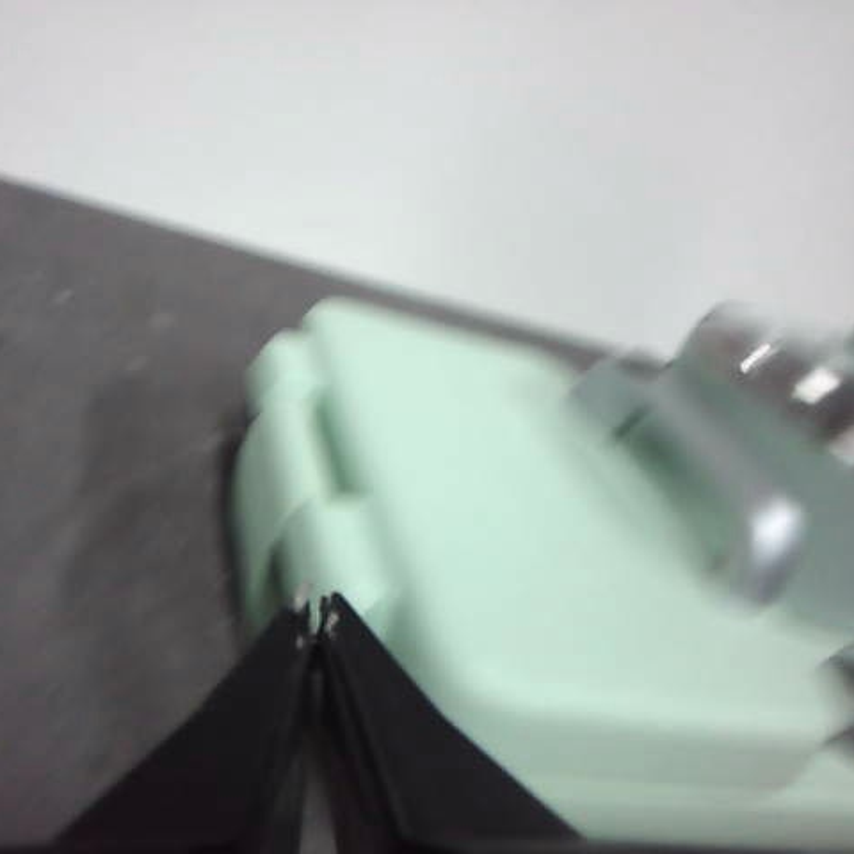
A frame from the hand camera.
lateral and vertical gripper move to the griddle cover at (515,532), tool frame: right by 7.1 cm; down by 6.6 cm
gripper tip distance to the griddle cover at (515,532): 18.2 cm
